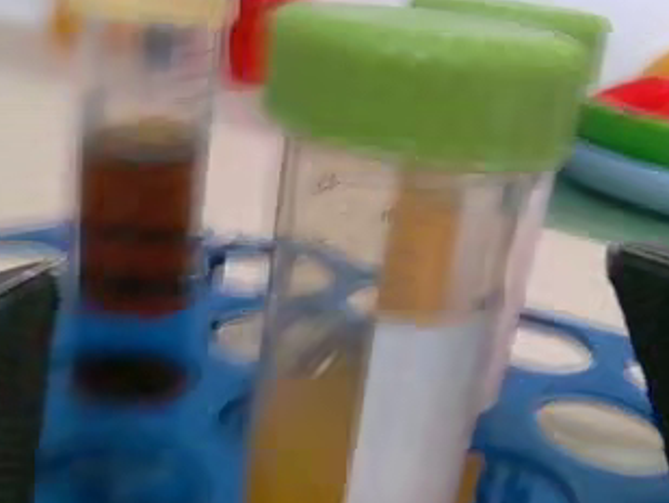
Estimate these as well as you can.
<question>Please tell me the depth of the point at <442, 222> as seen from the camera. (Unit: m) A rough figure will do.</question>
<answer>0.09 m</answer>
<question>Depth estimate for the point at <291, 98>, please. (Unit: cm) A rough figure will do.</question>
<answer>9 cm</answer>
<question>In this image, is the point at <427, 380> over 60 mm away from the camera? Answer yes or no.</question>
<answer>yes</answer>
